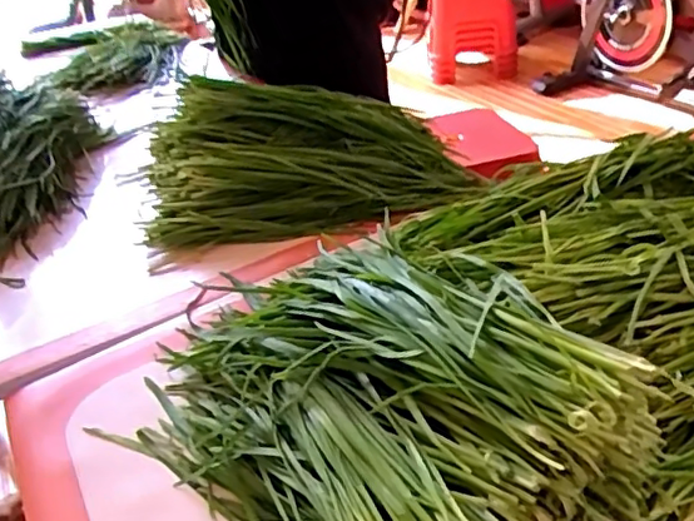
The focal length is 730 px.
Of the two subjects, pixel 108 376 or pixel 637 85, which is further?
pixel 637 85

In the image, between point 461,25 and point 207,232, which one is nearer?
point 207,232

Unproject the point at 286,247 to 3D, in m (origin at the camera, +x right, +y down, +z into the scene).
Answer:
(-0.056, -0.012, 0.669)

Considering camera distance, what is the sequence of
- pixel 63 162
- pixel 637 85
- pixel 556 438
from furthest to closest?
pixel 637 85, pixel 63 162, pixel 556 438

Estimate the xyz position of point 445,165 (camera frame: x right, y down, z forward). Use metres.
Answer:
(0.102, -0.098, 0.757)

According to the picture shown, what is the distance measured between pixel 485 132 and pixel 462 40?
54.63 inches

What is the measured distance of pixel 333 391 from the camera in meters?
0.418

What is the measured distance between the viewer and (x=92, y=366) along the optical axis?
561mm

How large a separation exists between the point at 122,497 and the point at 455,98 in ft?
8.066

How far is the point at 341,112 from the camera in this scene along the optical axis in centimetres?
76.5

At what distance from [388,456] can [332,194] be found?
1.249 feet

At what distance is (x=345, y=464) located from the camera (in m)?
0.374

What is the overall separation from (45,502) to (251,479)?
0.136 m

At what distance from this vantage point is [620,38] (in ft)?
8.573

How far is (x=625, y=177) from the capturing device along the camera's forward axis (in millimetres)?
581

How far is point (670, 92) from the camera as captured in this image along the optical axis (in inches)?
96.36

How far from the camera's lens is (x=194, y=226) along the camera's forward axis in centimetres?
68.7

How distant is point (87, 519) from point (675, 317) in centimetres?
38.6

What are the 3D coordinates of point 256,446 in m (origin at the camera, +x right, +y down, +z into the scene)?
(-0.054, 0.111, 0.433)

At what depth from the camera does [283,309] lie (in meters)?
0.485

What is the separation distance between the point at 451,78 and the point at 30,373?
2.517 meters

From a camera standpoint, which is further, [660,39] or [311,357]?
[660,39]

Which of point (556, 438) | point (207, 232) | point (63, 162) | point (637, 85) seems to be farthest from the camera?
point (637, 85)
